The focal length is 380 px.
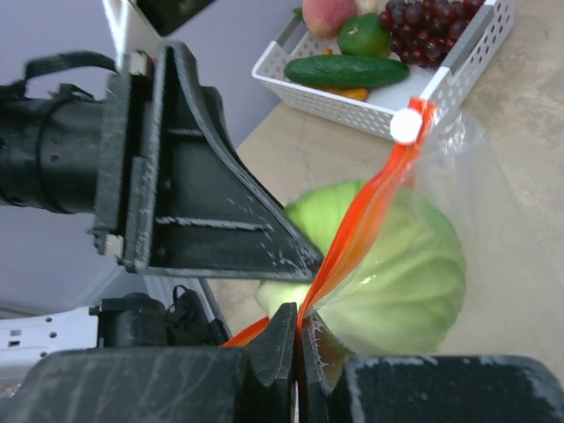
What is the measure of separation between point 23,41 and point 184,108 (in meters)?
0.434

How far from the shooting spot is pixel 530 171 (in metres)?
0.359

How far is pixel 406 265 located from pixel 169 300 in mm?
487

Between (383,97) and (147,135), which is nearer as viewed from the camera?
(147,135)

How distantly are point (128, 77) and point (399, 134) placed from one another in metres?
0.125

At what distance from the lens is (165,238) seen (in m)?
0.173

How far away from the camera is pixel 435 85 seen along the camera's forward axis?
36.6cm

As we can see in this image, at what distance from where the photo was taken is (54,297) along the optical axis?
69.6cm

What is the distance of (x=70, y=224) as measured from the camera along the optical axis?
633 mm

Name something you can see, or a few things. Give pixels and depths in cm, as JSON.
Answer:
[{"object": "cabbage", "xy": [399, 273], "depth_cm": 15.0}, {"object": "white slider", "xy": [405, 126], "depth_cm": 18.1}, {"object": "zipper strip", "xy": [364, 220], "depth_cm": 15.1}]

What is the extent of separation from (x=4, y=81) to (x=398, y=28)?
494 millimetres

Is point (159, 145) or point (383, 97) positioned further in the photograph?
point (383, 97)

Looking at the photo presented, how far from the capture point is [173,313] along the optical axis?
1.787ft

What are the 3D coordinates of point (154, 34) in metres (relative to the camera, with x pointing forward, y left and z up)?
(0.180, 0.059, 0.082)

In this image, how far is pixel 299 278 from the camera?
0.173 meters

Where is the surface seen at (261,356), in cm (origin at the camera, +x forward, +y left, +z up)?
(8.5, 0.5, -3.2)

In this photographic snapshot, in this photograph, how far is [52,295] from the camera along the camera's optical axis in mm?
693

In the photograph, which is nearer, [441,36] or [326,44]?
[441,36]
